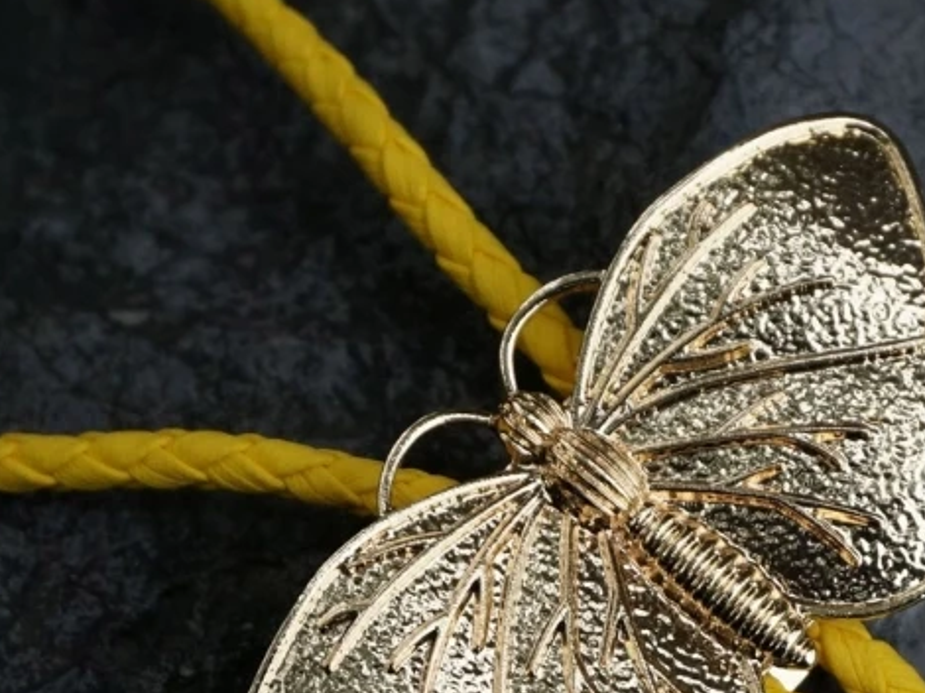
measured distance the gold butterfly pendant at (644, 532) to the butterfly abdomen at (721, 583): 0.6 centimeters
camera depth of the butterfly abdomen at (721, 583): 16.0 centimeters
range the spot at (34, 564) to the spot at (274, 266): 2.8 centimeters
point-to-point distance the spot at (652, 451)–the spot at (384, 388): 2.3 centimeters
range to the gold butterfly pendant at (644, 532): 16.2 centimeters
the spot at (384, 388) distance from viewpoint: 17.6 centimeters
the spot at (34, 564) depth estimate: 17.1 centimeters
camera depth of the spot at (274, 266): 18.2 centimeters
